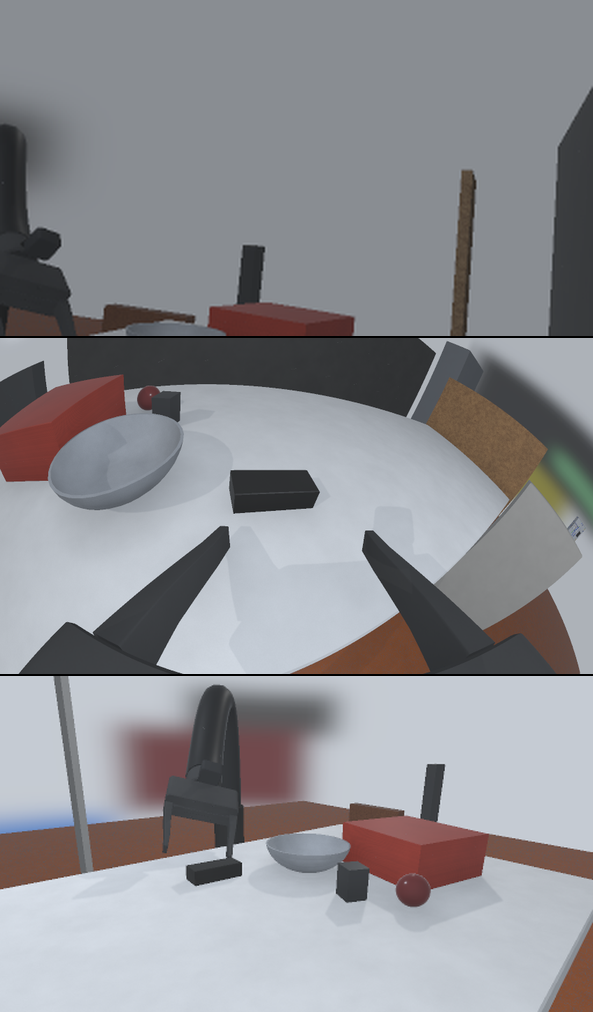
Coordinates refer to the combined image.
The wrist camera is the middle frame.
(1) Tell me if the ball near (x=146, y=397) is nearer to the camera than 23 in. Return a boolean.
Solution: True
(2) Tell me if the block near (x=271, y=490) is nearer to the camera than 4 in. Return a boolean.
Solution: False
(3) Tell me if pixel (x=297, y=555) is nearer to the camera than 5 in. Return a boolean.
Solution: False
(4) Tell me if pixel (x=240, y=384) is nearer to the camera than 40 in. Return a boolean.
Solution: True
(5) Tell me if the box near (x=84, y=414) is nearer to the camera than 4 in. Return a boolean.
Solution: False
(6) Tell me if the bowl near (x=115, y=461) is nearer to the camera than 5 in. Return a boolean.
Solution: False
